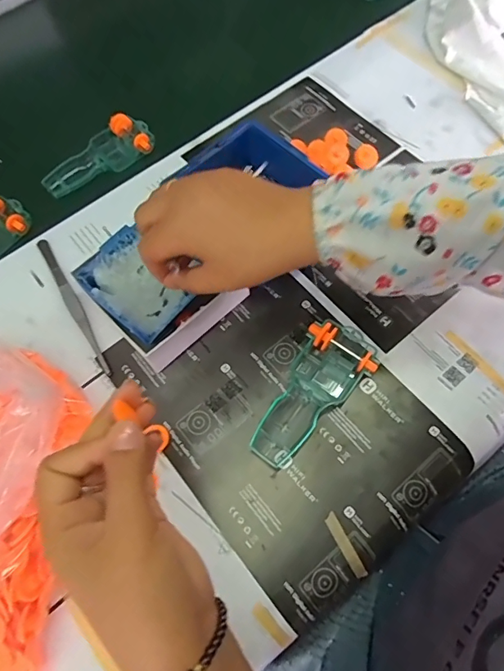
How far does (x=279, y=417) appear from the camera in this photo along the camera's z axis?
35.4 centimetres

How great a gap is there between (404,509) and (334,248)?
0.198 m

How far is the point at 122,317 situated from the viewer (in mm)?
348

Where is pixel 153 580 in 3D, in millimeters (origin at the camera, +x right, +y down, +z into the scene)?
(-47, 116, 210)

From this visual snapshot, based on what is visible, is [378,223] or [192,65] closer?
[378,223]

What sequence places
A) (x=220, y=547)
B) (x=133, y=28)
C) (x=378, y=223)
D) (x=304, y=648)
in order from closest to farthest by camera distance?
(x=378, y=223), (x=220, y=547), (x=304, y=648), (x=133, y=28)

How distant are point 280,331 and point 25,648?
0.281 m

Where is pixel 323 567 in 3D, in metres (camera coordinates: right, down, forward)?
(0.050, 0.162, 0.312)

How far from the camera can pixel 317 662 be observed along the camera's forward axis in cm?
40.7

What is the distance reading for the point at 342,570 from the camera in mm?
313

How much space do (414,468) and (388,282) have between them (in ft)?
0.477

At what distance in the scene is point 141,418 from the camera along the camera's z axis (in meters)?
0.254

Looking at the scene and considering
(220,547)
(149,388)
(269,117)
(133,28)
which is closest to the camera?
(220,547)

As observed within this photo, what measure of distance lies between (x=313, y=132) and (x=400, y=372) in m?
0.279

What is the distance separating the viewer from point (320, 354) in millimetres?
373

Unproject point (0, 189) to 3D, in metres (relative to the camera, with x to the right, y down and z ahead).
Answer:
(-0.461, -0.268, 0.818)

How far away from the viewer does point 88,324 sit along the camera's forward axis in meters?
0.390

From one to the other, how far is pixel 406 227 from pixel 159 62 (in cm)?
97.2

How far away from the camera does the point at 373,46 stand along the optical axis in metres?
0.521

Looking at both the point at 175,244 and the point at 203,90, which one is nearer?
the point at 175,244

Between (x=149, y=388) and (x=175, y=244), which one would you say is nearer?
(x=175, y=244)

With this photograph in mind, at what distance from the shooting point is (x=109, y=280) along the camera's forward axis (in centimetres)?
37.0

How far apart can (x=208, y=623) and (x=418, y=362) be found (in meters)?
0.248
